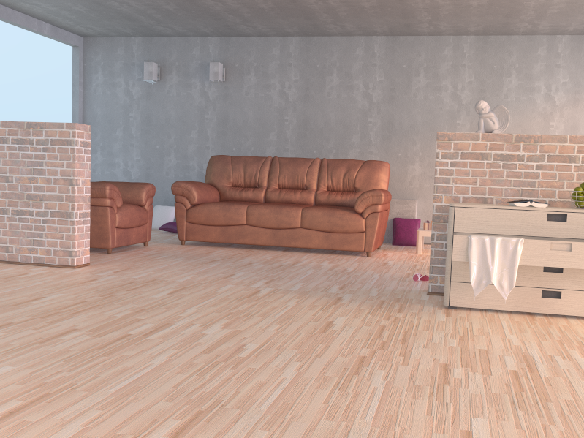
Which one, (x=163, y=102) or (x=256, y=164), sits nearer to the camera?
(x=256, y=164)

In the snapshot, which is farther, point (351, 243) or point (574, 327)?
point (351, 243)

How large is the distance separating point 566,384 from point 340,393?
871mm

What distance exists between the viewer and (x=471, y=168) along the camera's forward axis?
409cm

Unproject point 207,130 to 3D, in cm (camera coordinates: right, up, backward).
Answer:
(-107, 113, -839)

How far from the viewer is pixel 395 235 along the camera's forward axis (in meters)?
7.51

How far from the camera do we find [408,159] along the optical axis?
7.78 metres

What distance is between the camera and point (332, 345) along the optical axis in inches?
111

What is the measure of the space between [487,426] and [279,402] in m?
0.65

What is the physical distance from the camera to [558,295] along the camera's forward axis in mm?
3594

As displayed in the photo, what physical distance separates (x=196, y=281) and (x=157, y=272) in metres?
0.48

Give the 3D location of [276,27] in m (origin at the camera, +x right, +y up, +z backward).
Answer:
(-0.18, 2.23, -7.62)

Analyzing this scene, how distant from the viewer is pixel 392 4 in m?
6.41

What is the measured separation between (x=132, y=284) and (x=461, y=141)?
2302 millimetres

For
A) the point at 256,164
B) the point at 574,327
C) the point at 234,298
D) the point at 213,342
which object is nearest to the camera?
the point at 213,342

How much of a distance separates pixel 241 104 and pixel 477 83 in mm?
2901

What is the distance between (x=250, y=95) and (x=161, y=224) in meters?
1.97

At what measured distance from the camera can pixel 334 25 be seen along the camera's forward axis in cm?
741

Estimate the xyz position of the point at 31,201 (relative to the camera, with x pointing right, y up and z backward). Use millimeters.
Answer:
(-1918, 128, -4881)

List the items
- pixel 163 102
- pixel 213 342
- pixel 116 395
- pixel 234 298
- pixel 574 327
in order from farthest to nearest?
pixel 163 102 → pixel 234 298 → pixel 574 327 → pixel 213 342 → pixel 116 395

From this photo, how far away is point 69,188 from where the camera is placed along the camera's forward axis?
15.7ft

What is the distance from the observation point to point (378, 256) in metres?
6.32

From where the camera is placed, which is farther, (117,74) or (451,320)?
(117,74)
